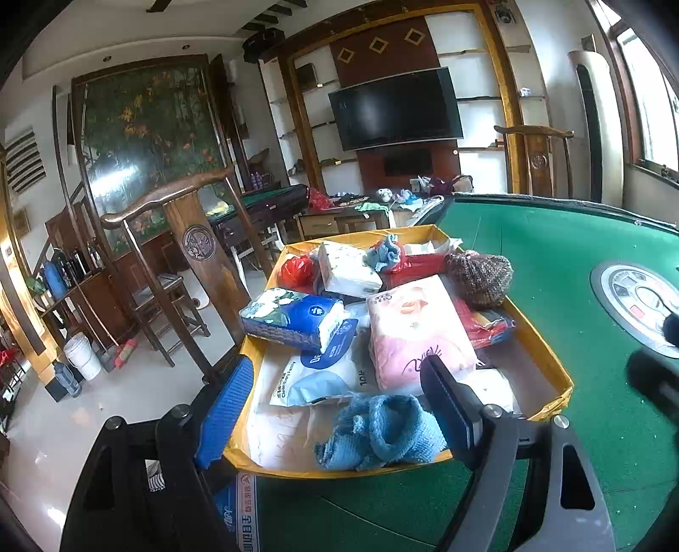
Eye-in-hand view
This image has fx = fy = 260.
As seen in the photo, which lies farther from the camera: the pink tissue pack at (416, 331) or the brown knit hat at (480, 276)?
The brown knit hat sits farther back.
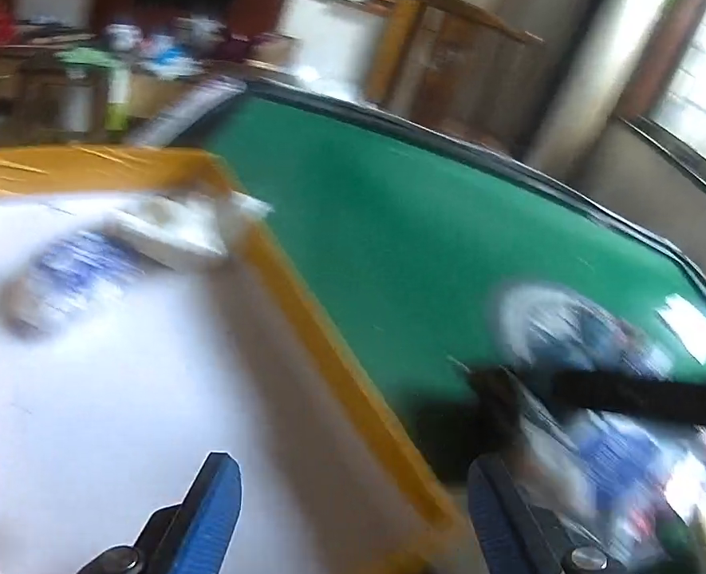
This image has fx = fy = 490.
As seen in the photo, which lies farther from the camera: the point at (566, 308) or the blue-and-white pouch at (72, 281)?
The point at (566, 308) sits farther back.
